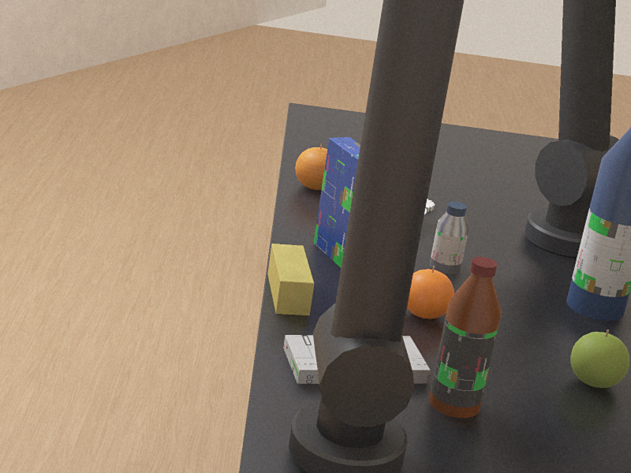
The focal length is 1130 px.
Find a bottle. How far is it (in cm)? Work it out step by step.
Pixel: (467, 344)
Edges: (452, 416), (485, 257)
Size in pixels = √((485 - 452)² + (416 - 257)²) = 162 px
Actual size ≈ 20.3 cm
Depth = focal length · actual size / size in pixels = 1130 · 20.3 / 162 = 141.6 cm
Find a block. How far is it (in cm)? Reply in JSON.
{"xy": [290, 280], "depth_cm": 155.8}
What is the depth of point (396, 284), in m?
1.159
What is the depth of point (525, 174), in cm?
226.7
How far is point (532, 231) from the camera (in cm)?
192.9
